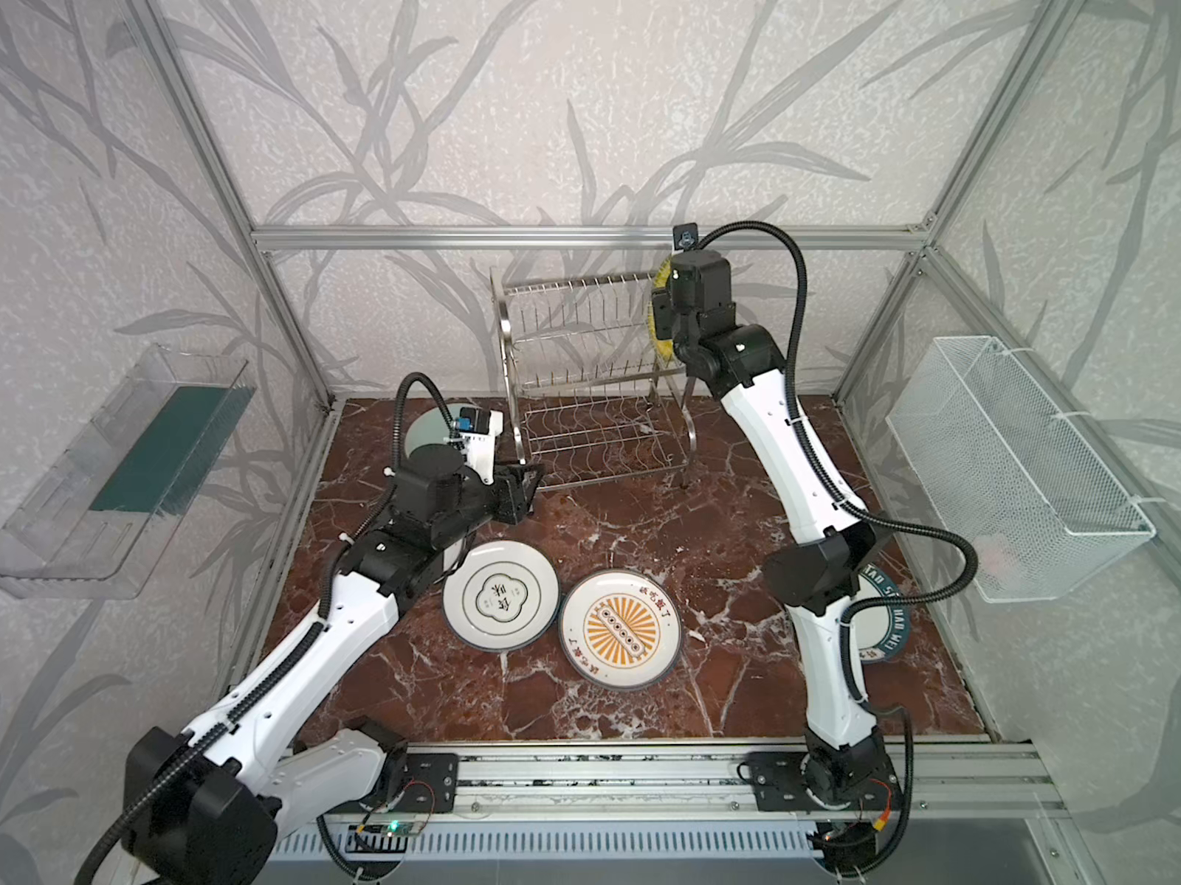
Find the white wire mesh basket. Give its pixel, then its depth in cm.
(1002, 507), 80.7 cm
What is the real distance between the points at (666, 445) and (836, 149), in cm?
58.4
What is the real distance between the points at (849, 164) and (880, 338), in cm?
38.1
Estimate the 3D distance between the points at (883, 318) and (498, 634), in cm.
95.9
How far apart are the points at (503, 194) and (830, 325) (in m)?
0.729
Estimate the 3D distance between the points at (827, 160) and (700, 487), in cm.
60.6
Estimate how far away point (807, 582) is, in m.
0.562
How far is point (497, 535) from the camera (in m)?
1.013
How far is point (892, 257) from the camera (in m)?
1.023
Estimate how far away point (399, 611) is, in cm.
54.2
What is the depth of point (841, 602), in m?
0.604
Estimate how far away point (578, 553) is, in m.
0.987
